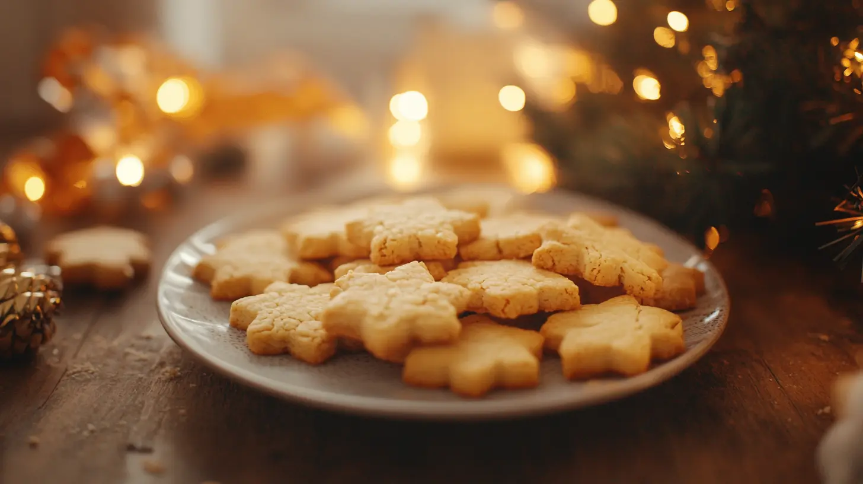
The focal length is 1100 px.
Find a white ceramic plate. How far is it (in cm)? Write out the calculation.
Position in the image: (382, 376)
Opposite edges: (162, 324), (719, 333)
Span in pixels = sqrt((719 - 162)**2 + (333 - 324)**2) = 557 px
True span ~ 24.5 cm
Depth = focal length * true span / span in pixels = 1100 * 24.5 / 557 = 48.4 cm
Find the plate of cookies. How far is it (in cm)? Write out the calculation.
Position in the image: (443, 302)
Opposite edges: (158, 298), (728, 307)
Span in pixels = sqrt((728 - 158)**2 + (307 - 298)**2) = 570 px
True span ~ 26.5 cm
Depth = focal length * true span / span in pixels = 1100 * 26.5 / 570 = 51.1 cm
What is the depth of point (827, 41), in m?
0.586
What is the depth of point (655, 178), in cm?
68.2
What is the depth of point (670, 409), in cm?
50.2
